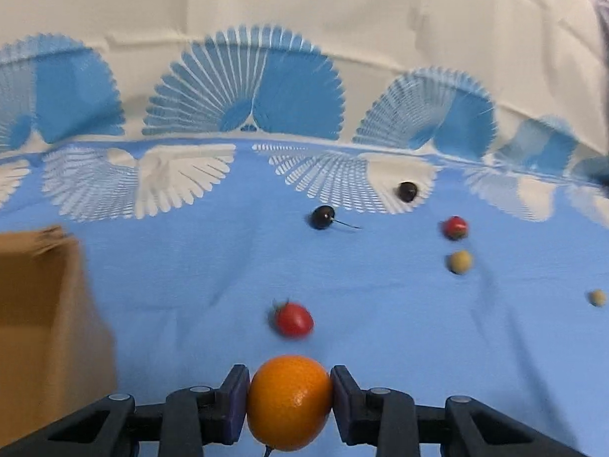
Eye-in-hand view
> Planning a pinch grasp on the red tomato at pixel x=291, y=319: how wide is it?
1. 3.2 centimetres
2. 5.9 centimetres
1.
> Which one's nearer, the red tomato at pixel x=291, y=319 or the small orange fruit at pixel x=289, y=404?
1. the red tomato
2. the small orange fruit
2.
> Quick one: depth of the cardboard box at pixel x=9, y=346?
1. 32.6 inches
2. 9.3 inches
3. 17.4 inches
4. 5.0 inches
2.
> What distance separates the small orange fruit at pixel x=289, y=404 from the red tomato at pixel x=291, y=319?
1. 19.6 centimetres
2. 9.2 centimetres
1.
